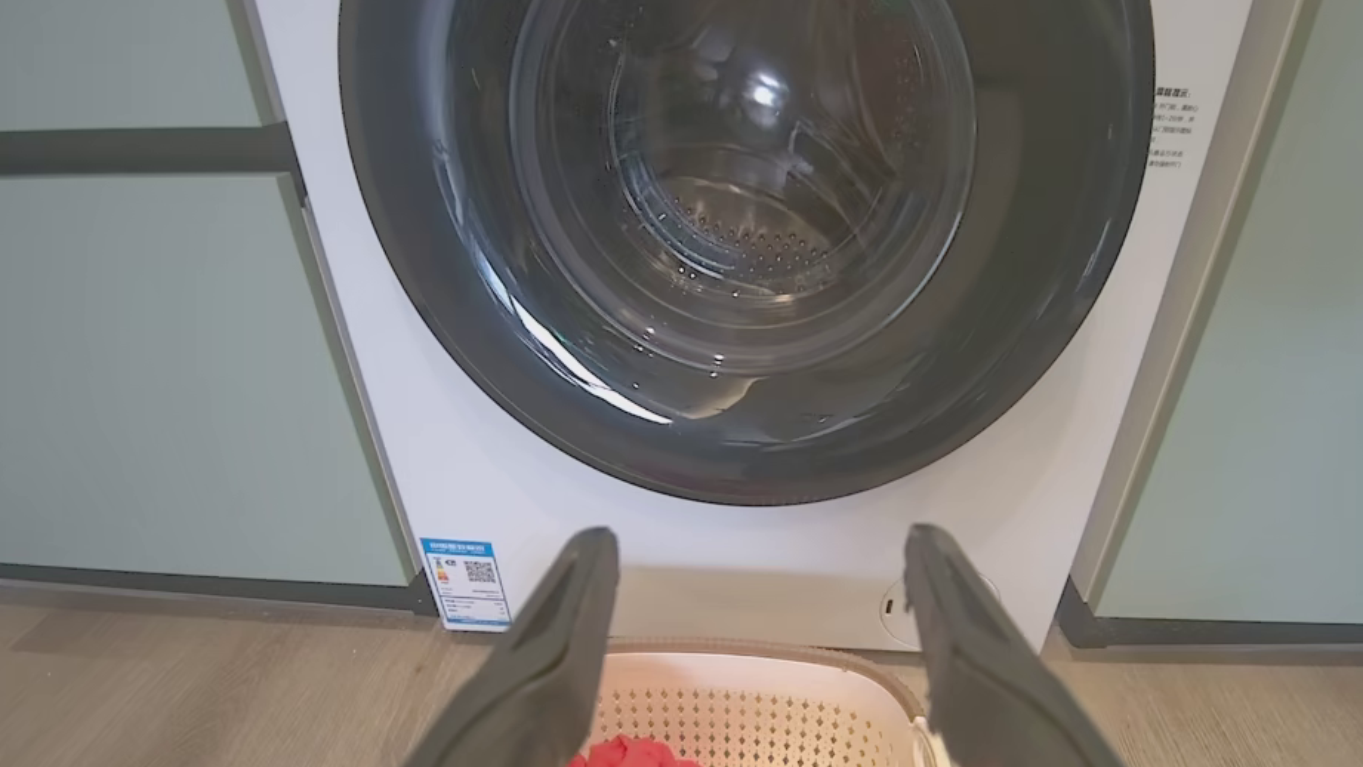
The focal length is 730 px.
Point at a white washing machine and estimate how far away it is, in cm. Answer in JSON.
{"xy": [751, 196], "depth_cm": 49.9}
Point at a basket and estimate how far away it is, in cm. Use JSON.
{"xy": [796, 721], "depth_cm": 58.4}
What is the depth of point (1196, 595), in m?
0.68
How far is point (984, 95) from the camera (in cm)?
42.2
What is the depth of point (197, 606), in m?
0.80
